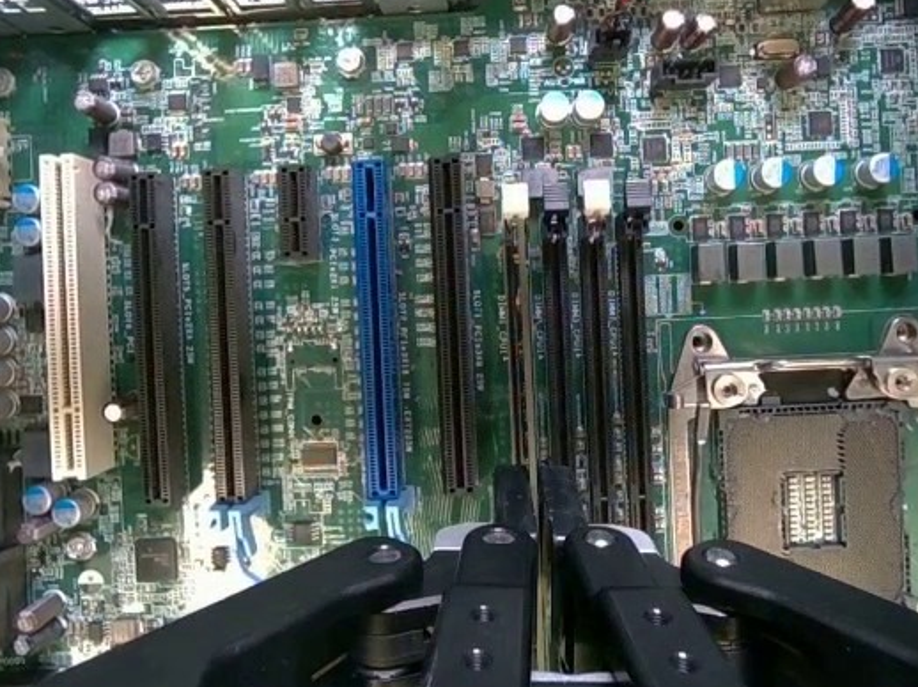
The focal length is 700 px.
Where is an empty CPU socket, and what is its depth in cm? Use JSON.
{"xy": [809, 475], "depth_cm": 19.0}
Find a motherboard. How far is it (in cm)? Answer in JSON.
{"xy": [323, 130], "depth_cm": 19.6}
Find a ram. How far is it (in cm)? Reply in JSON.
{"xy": [516, 378], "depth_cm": 19.2}
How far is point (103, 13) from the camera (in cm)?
18.9
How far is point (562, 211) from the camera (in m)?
0.178
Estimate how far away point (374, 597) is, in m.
0.097
